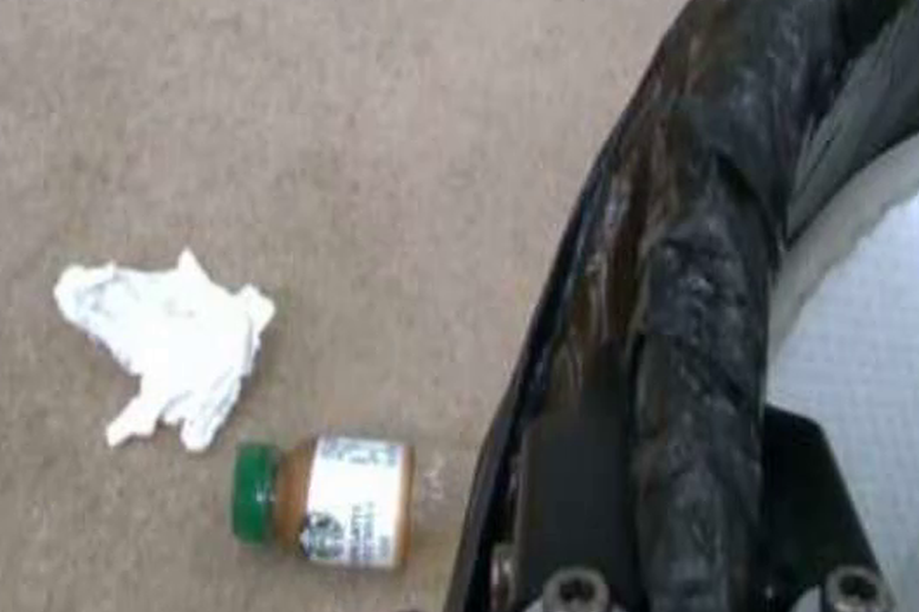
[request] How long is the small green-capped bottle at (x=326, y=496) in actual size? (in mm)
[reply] I'd say 91 mm.
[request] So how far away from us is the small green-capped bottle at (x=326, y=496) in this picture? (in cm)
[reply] Approximately 43.9 cm.
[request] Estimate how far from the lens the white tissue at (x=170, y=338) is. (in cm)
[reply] Somewhere near 48.8 cm.
